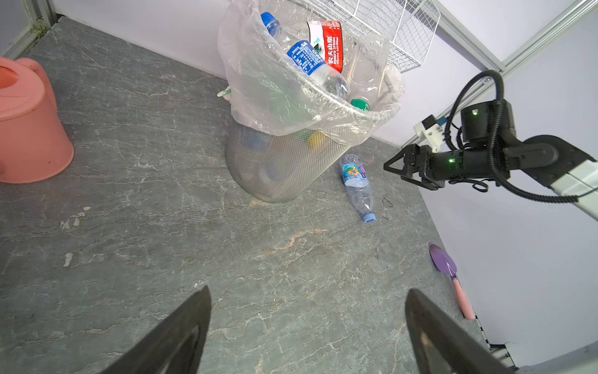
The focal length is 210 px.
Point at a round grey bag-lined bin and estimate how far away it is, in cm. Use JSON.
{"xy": [275, 165], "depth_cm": 37.6}
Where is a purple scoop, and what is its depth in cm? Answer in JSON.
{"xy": [443, 261], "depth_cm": 64.3}
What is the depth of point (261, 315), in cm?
35.1
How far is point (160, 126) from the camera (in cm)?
43.0
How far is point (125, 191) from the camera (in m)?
0.344
